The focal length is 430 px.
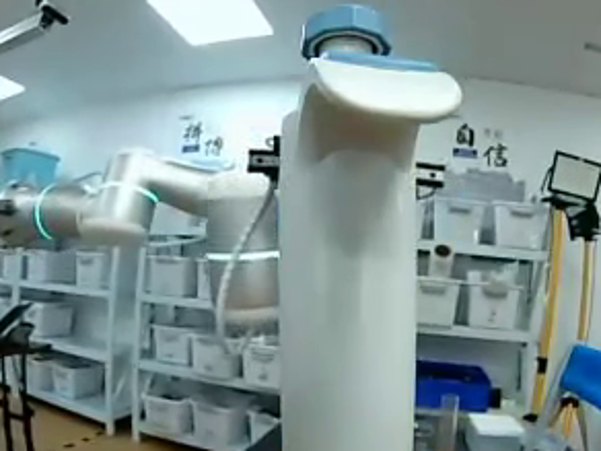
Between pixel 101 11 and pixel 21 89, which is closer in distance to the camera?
pixel 101 11

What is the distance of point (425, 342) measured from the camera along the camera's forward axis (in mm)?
2563

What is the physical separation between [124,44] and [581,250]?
335.1 centimetres

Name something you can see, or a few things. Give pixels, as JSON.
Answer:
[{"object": "pipette", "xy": [344, 363]}]

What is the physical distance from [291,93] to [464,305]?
1951mm

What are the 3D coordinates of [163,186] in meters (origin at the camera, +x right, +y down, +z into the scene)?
(-0.267, -0.083, 0.824)

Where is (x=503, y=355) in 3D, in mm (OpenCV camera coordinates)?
(1254, 773, 2392)

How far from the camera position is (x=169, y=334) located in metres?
2.531

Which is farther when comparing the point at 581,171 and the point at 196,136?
the point at 196,136

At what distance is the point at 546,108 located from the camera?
2.577m

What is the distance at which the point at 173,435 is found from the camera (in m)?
2.354

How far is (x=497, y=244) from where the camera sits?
6.761 ft

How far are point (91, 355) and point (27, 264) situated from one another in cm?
104.8

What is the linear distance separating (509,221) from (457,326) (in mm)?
604

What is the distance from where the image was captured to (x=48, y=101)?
3.656 metres

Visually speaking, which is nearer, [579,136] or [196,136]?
[579,136]

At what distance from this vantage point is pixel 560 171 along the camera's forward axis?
1.762 m

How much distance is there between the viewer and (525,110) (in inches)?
102.97
